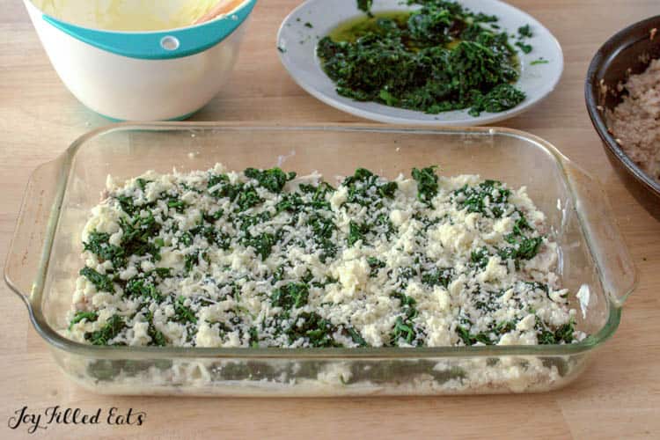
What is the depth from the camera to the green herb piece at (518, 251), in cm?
91.1
